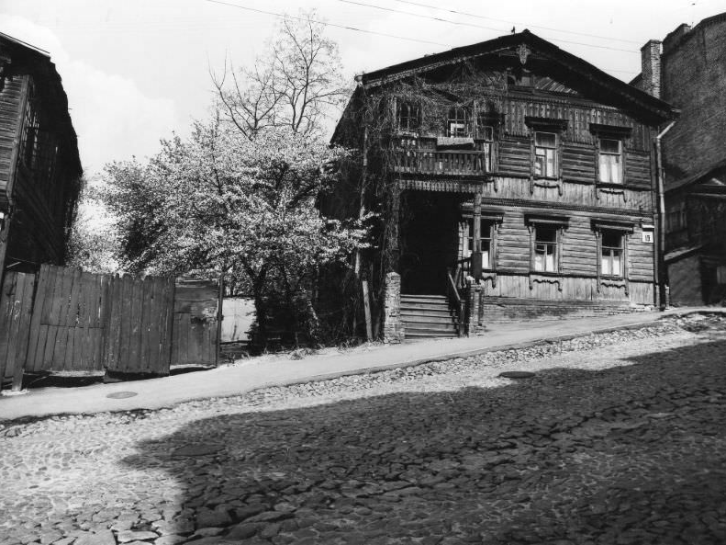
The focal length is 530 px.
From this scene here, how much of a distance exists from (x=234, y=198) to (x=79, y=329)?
6712 millimetres

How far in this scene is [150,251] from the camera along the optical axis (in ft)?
72.4

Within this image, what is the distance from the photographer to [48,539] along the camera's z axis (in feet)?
12.6

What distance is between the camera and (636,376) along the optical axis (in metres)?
8.94

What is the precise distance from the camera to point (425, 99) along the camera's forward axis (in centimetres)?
1792

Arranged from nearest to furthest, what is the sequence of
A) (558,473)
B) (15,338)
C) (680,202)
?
(558,473) < (15,338) < (680,202)

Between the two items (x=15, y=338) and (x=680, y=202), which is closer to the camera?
(x=15, y=338)

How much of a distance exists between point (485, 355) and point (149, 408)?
709cm

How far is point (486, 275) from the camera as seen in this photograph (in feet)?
62.7

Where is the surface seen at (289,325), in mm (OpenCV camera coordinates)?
(-2258, 1636, 16397)

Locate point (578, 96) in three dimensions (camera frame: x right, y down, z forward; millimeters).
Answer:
(8358, -6830, 20635)

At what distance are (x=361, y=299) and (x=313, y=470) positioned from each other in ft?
34.8

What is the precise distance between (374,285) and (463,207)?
16.6 feet

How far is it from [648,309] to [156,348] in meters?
17.2

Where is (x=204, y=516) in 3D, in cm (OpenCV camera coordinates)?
(-126, 193, 423)

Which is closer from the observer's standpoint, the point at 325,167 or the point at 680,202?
the point at 325,167

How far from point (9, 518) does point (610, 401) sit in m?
7.01

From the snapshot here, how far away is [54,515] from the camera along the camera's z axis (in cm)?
430

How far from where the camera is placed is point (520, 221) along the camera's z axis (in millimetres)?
19719

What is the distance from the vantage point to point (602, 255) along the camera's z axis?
20.4 meters

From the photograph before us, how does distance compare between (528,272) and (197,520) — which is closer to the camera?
(197,520)

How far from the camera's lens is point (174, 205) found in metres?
18.0

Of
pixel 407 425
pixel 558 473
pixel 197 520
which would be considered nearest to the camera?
pixel 197 520
